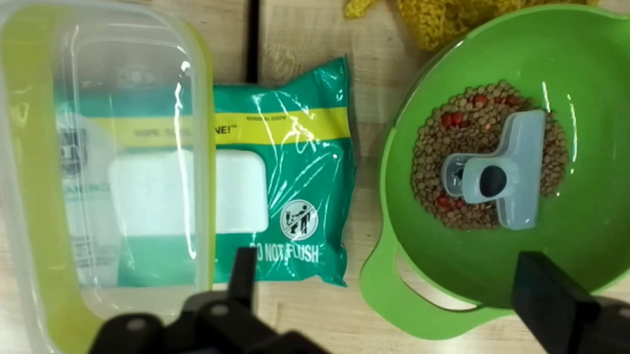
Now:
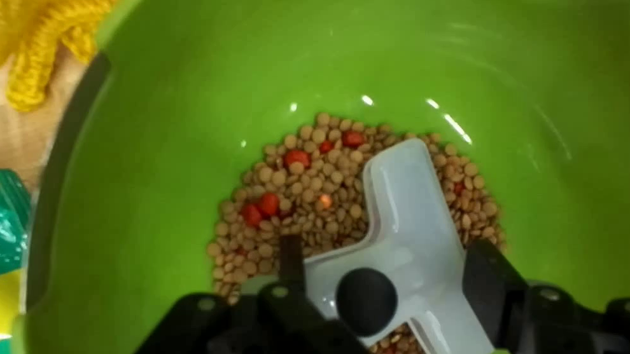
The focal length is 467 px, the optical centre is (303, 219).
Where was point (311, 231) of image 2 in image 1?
[472, 138]
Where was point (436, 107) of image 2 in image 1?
[569, 99]
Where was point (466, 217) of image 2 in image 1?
[547, 157]
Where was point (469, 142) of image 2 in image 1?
[574, 123]
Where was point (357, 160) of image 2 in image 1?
[510, 112]
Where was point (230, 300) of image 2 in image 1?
[419, 159]
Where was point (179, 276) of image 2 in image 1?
[403, 139]
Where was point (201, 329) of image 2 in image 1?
on the gripper
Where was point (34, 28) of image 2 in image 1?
out of view
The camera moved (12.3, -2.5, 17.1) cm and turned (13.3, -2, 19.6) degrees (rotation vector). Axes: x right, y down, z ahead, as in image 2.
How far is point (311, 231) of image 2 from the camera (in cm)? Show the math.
Match in image 1: (472, 138)
Lens distortion: small
With the camera's turn undone = (472, 138) rotated by (-13.3, 2, -19.6) degrees = (467, 191)
Disparity in x = 467 - 311 = 156 px
Pixels from centre = 467 - 303 = 164 px
Depth = (focal length · move right - pixels from centre · move ahead) / disparity = (467 · 12.3 - 164 · 17.1) / 156 = (5744.1 - 2804.4) / 156 = 2939.7 / 156 = 18.8 cm
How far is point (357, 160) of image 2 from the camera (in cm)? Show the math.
Match in image 1: (510, 112)
Lens distortion: small
With the camera's turn undone = (510, 112) rotated by (-13.3, 2, -19.6) degrees = (492, 156)
Disparity in x = 492 - 357 = 135 px
Pixels from centre = 492 - 303 = 189 px
Depth = (focal length · move right - pixels from centre · move ahead) / disparity = (467 · 12.3 - 189 · 17.1) / 135 = (5744.1 - 3231.9) / 135 = 2512.2 / 135 = 18.6 cm
